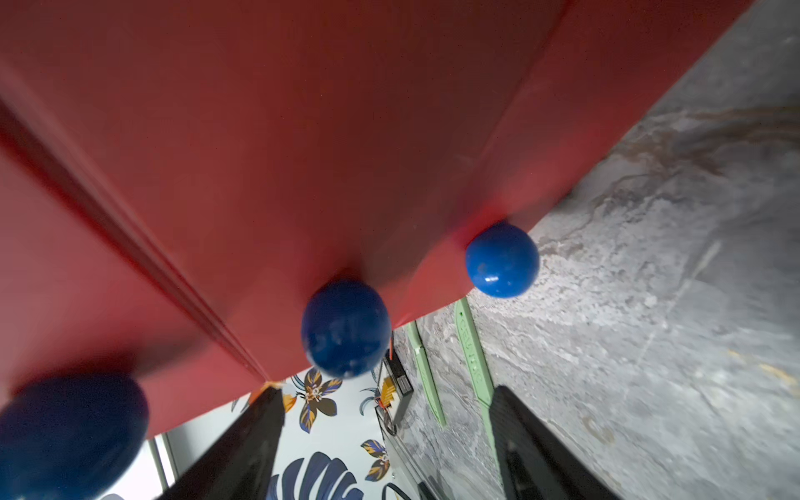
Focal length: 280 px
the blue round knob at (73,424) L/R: left
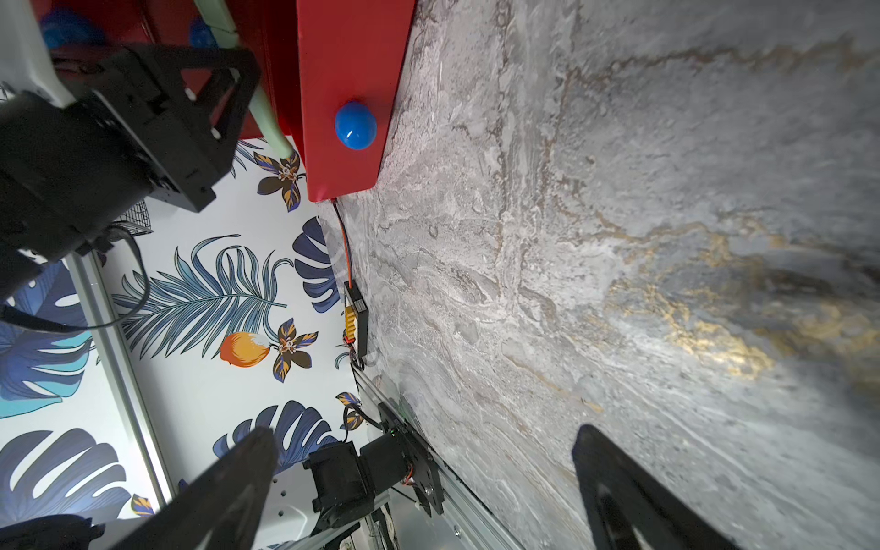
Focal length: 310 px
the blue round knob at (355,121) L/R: left
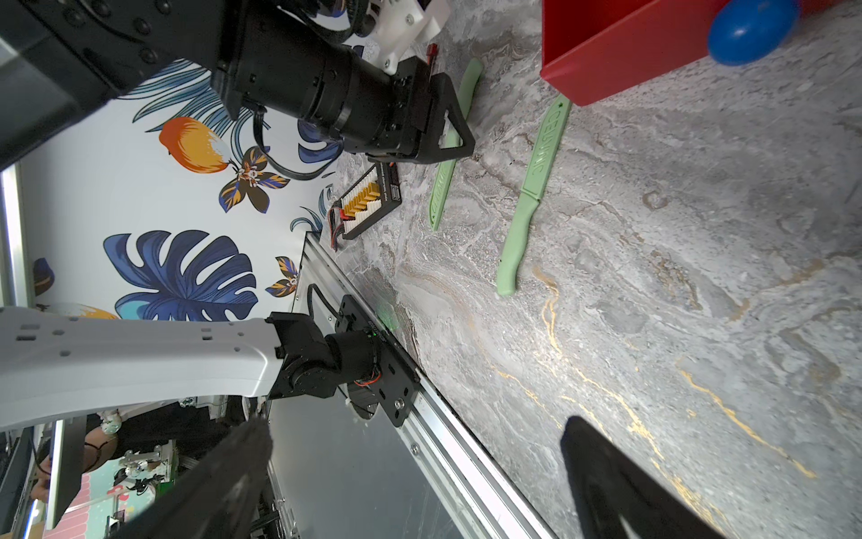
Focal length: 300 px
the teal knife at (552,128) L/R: right
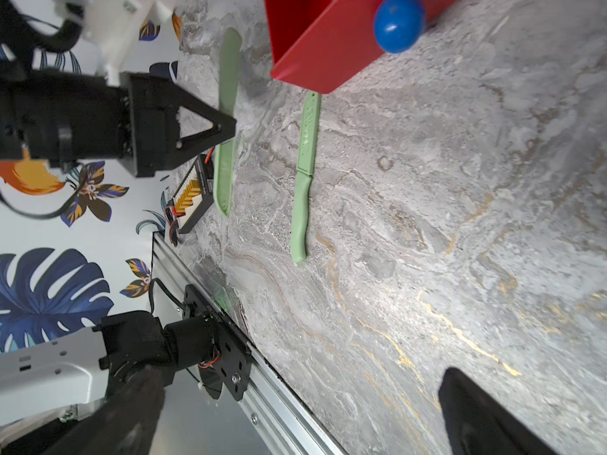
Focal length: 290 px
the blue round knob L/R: right
